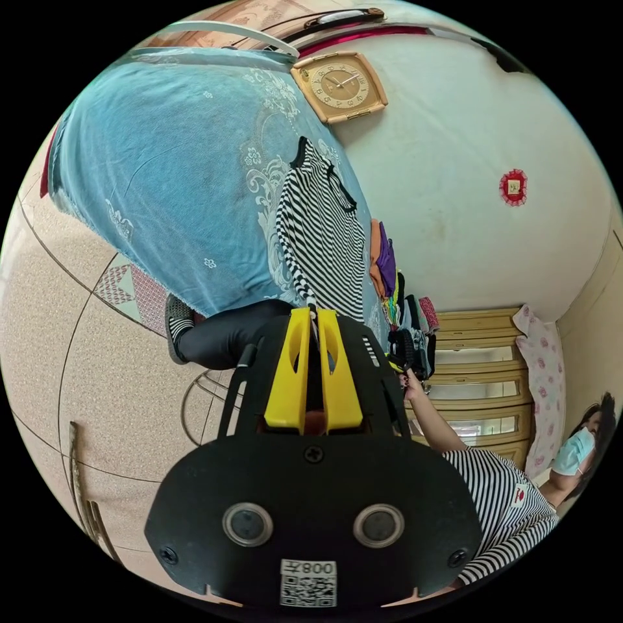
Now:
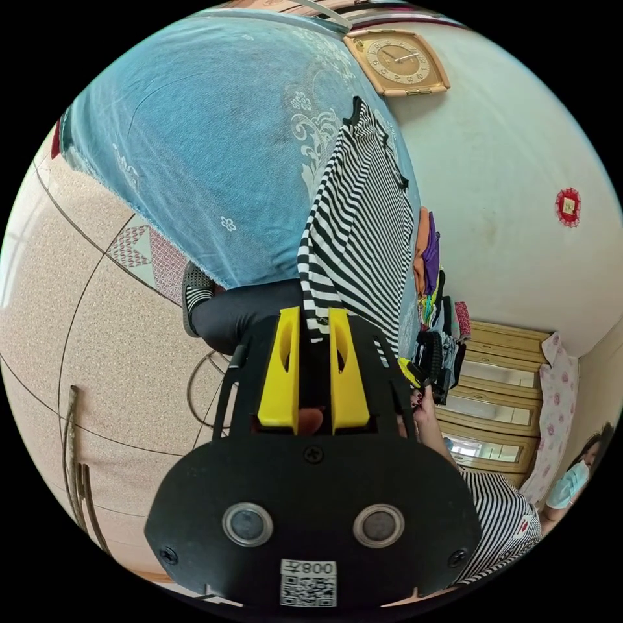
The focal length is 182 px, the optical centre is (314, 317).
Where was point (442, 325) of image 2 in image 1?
[410, 322]
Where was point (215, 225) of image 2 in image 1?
[199, 265]
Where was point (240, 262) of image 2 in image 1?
[219, 291]
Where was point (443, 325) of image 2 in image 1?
[411, 321]
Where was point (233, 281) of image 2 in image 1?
[212, 309]
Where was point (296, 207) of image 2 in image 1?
[256, 247]
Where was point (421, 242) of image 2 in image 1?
[374, 251]
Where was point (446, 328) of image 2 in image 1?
[414, 324]
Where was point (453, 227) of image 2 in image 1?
[404, 232]
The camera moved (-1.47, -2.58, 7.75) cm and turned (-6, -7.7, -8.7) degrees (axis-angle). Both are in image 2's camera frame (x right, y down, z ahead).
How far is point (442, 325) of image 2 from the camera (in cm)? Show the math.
Match in image 1: (410, 322)
Lens distortion: too large to triangulate
Estimated depth ≈ 109.1 cm
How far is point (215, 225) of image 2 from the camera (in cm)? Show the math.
Match in image 1: (199, 265)
Lens distortion: too large to triangulate
Estimated depth ≈ 17.6 cm
